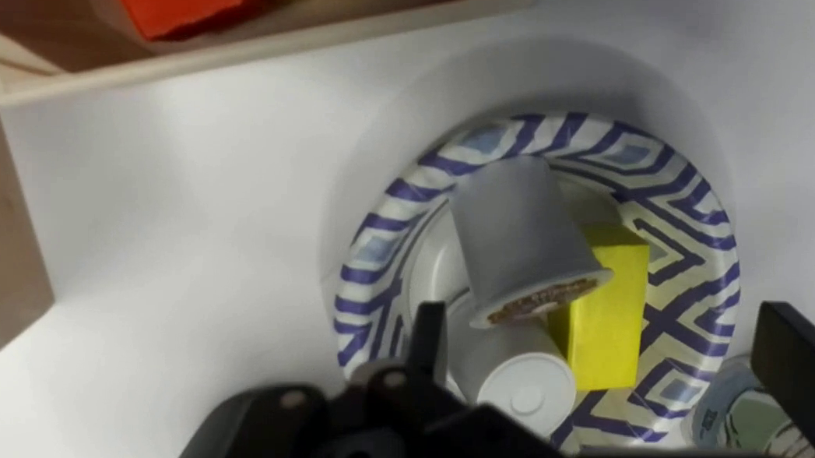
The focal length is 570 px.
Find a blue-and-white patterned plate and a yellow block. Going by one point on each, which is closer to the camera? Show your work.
Blue-and-white patterned plate: at (602, 153), depth ≈ 18.9 cm
Yellow block: at (595, 327), depth ≈ 21.3 cm
Compare the depths: 18.9 < 21.3
Answer: blue-and-white patterned plate
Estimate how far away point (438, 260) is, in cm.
22.5
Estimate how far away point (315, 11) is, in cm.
17.2
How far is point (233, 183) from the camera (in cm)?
20.5
